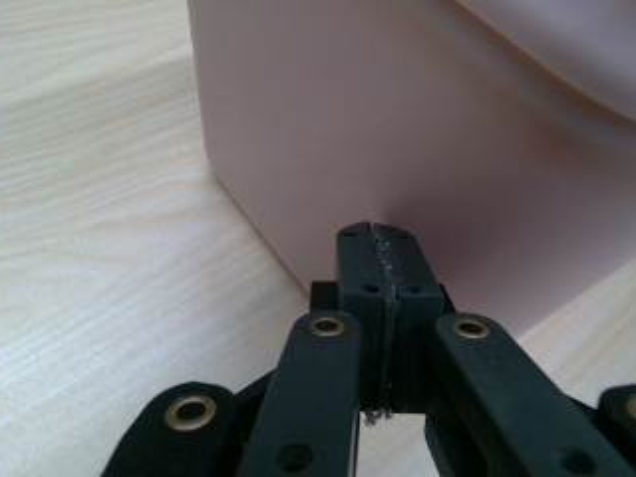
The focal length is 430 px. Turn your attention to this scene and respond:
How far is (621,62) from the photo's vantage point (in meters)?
0.052

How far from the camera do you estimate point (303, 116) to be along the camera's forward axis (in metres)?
0.103

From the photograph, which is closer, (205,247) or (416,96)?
(416,96)

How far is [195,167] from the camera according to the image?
0.205 metres

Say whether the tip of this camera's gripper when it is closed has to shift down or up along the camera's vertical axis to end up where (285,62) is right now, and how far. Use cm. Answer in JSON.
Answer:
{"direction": "up", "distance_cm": 4.7}

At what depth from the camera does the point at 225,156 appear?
0.176 meters

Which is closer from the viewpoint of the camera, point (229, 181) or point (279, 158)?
point (279, 158)

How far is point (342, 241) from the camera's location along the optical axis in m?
0.098

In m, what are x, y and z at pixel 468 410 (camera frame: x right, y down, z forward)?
(0.021, 0.024, 0.060)

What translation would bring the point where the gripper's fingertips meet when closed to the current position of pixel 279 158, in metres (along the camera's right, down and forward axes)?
(-0.026, -0.032, 0.020)

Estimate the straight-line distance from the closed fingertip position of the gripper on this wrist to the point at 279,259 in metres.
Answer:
0.076

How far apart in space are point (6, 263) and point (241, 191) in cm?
9.1

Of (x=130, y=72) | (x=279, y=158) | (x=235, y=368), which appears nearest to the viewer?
(x=279, y=158)

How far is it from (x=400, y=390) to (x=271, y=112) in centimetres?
7.9

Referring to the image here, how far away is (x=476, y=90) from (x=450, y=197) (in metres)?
0.022

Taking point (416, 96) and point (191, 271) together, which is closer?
point (416, 96)

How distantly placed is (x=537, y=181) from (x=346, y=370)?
4.2 centimetres

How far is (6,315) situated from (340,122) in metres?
0.140

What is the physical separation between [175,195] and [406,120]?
13.9cm

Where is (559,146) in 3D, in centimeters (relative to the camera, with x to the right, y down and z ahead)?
(3.5, -1.4, 6.2)

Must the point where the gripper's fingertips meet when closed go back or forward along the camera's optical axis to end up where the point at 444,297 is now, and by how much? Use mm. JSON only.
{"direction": "back", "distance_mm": 29}

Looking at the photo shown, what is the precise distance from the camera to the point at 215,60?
0.134 metres

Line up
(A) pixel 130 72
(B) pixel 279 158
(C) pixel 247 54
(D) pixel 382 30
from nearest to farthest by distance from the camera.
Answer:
1. (D) pixel 382 30
2. (C) pixel 247 54
3. (B) pixel 279 158
4. (A) pixel 130 72

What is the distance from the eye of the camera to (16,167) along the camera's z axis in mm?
191

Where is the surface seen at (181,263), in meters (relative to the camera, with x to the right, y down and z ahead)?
(-0.054, 0.010, 0.175)

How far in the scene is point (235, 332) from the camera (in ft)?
0.531

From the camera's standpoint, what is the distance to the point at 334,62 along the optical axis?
0.087 metres
